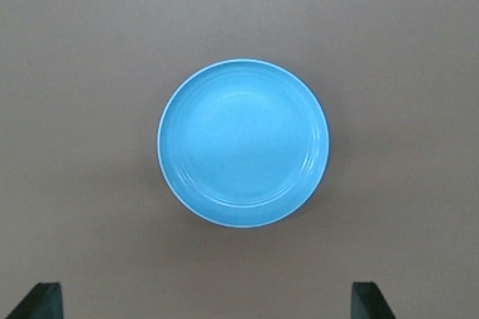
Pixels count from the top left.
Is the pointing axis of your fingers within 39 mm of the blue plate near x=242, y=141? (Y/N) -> Y.
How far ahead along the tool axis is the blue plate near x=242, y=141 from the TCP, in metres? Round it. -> 0.42
